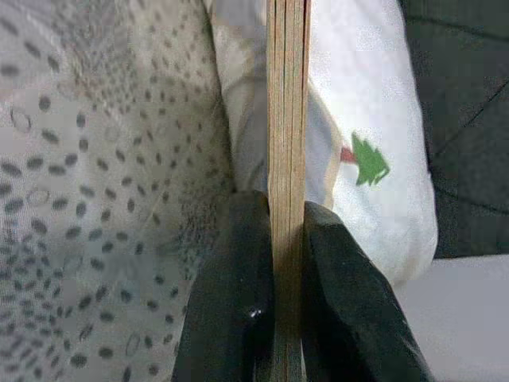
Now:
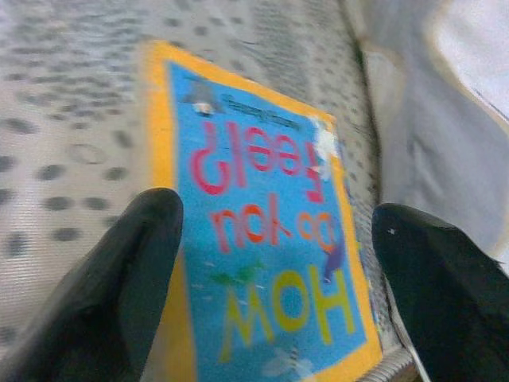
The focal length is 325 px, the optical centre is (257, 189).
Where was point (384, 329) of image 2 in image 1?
hidden
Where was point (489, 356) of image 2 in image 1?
on the gripper
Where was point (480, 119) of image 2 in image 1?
hidden
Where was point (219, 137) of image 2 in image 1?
out of view
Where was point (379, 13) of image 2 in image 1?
out of view
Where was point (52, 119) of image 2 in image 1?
out of view
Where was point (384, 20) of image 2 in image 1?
out of view
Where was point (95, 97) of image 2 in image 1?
out of view
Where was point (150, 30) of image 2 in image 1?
out of view
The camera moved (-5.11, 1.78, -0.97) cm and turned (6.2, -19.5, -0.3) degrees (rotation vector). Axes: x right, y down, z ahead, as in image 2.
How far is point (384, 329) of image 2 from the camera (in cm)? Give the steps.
Same point in image 1: hidden, so can't triangulate
Depth ≈ 22.0 cm
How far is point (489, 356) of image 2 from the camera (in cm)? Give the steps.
Same point in image 1: it moves with the camera, so can't triangulate
Depth ≈ 5.8 cm
